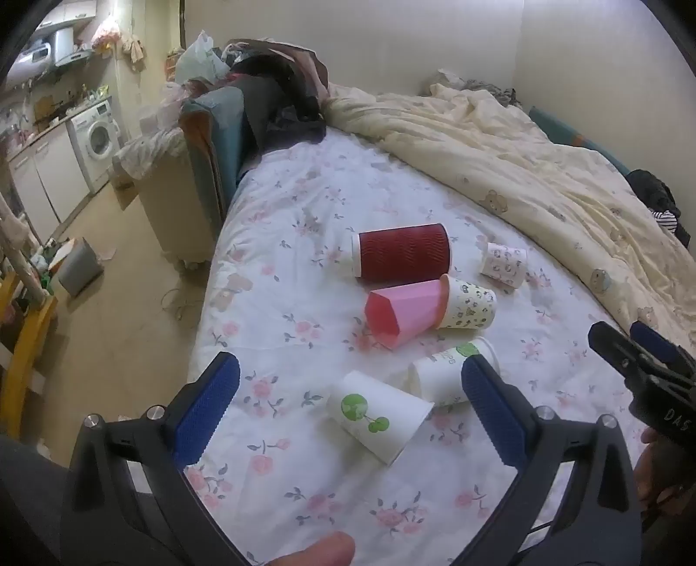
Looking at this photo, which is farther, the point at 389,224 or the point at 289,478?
the point at 389,224

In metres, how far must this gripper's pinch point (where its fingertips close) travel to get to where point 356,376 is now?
0.121

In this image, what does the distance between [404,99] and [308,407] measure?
1317 mm

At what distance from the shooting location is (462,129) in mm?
752

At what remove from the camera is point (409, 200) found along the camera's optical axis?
532mm

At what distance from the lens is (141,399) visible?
2.019 ft

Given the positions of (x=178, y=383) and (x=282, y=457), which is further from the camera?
(x=178, y=383)

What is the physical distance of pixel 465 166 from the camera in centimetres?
53.9

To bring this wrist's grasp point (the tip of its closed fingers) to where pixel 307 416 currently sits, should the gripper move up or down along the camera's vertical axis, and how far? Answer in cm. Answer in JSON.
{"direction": "down", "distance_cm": 10.1}

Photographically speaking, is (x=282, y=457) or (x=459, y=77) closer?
(x=282, y=457)

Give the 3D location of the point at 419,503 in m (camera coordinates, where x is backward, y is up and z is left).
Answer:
(-0.183, -0.213, -0.067)

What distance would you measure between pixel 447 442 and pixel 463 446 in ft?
0.064

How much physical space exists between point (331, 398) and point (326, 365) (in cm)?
5.7

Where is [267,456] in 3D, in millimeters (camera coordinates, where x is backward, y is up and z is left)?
(-201, -164, 77)

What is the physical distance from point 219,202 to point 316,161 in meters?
0.253

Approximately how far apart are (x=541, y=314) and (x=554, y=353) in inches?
2.97

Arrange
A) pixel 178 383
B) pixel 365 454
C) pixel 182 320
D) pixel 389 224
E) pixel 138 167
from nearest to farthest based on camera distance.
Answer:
pixel 365 454, pixel 389 224, pixel 138 167, pixel 178 383, pixel 182 320

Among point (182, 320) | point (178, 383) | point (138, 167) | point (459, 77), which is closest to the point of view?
point (138, 167)

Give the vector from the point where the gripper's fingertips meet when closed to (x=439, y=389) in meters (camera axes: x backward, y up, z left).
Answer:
(-0.097, -0.068, -0.084)

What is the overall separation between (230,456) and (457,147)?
73.7 centimetres

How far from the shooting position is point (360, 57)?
3.565 ft

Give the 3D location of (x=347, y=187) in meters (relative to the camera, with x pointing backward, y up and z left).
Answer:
(-0.534, 0.190, 0.005)

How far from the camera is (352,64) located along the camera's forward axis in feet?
3.654

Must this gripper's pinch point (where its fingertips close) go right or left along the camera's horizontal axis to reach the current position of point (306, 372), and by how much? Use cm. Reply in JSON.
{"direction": "left", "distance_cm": 4.7}

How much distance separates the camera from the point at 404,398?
206 millimetres

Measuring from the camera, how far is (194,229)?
754 mm

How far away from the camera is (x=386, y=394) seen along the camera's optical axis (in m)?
0.212
